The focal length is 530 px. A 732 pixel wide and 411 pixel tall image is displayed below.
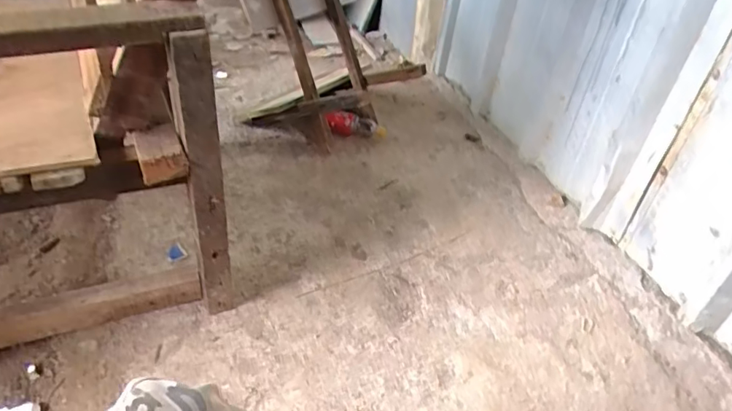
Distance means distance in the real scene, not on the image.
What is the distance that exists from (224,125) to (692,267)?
1.172 meters

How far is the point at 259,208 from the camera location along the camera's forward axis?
1149 mm

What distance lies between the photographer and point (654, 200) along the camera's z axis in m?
1.052

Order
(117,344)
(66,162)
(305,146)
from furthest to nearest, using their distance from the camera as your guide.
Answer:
(305,146) → (117,344) → (66,162)

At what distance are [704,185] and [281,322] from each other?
31.26 inches

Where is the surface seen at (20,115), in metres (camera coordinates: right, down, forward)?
(-0.427, -0.111, 0.654)

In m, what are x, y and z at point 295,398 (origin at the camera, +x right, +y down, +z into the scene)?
(-0.111, 0.303, 0.834)

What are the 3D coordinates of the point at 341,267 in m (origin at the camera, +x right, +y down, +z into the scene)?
(-0.049, 0.125, 1.072)

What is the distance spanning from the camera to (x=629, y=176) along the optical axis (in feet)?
3.584

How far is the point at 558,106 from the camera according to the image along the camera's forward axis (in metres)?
1.275

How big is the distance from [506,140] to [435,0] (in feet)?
2.226

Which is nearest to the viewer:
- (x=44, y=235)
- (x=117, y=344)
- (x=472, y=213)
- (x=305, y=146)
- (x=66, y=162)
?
(x=66, y=162)

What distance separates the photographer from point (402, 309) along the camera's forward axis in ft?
3.302

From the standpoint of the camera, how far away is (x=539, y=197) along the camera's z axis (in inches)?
51.78

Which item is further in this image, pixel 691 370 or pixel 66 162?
pixel 691 370

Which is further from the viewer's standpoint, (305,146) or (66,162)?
(305,146)

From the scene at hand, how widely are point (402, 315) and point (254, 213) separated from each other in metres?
0.388

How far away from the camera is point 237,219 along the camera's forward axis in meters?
1.137

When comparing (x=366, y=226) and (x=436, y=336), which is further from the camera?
(x=366, y=226)

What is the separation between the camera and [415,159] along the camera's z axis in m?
1.426

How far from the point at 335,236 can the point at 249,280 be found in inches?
8.30

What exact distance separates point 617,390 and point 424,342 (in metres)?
0.334

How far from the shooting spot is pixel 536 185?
135.0 cm
